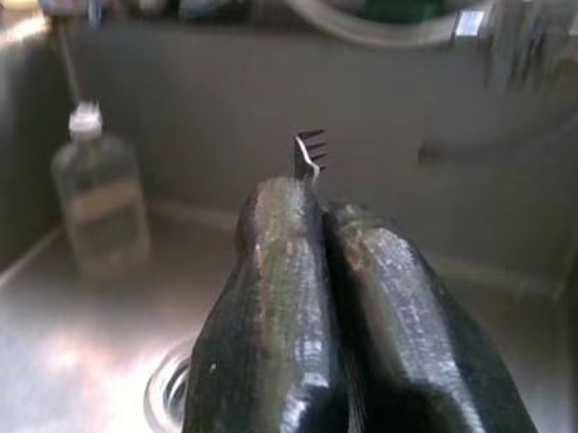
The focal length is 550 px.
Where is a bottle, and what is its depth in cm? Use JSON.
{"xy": [96, 174], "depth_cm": 51.0}
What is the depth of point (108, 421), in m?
0.43
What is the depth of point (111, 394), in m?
0.45
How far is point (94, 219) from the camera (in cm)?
52.6
